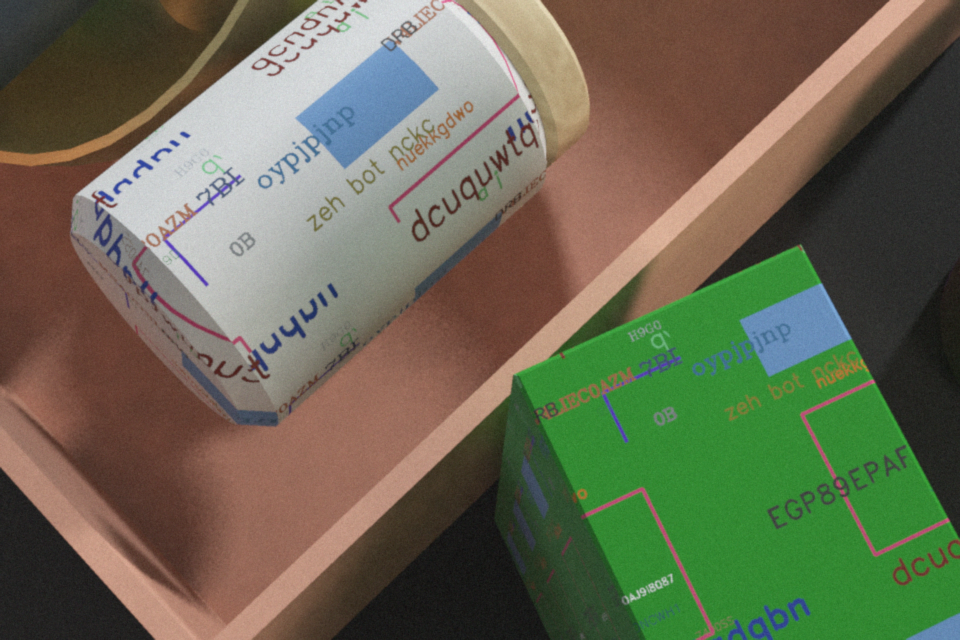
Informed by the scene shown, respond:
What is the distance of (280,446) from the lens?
1.545ft

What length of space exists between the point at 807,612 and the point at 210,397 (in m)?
0.160

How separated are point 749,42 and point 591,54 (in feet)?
0.166

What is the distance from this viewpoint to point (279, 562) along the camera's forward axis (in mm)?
462

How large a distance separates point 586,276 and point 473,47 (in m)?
0.141

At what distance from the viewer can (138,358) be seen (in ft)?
1.566

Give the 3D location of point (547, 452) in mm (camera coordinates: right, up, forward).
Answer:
(12, -23, 280)

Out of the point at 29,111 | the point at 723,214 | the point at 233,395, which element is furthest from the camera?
the point at 29,111

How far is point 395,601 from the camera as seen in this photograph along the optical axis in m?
0.463

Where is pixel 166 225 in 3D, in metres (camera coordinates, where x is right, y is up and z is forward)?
(-0.066, 0.020, 0.336)

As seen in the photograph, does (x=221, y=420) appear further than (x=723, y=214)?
Yes

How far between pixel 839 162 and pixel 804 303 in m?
0.227

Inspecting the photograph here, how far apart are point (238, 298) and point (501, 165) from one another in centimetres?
7.0

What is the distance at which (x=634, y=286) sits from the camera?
0.377 metres

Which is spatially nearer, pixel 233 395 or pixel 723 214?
pixel 233 395

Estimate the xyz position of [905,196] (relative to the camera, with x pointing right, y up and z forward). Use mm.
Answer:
(133, 39, 496)

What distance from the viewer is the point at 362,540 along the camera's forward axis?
35.5 centimetres

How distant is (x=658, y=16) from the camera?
50.7 centimetres

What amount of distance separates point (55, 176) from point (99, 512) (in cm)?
13.9

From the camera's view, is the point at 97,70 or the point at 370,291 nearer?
the point at 370,291

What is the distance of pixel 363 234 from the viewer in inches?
13.67

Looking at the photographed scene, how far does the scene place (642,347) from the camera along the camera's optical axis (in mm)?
280

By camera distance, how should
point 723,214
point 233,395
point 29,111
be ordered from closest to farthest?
point 233,395
point 723,214
point 29,111
